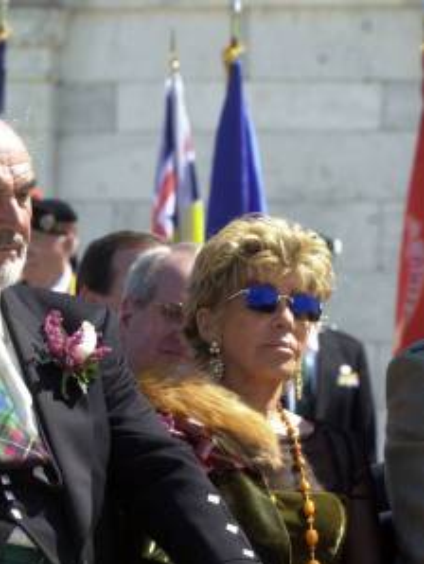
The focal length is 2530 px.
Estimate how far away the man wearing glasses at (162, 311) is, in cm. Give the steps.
Endpoints: (158, 246), (153, 376)
True size ≈ 31.4 cm
Apparent size = sqrt((158 - 153)^2 + (376 - 246)^2) = 130 px
Depth = focal length * true size / apparent size = 2530 * 31.4 / 130 = 611.1 cm
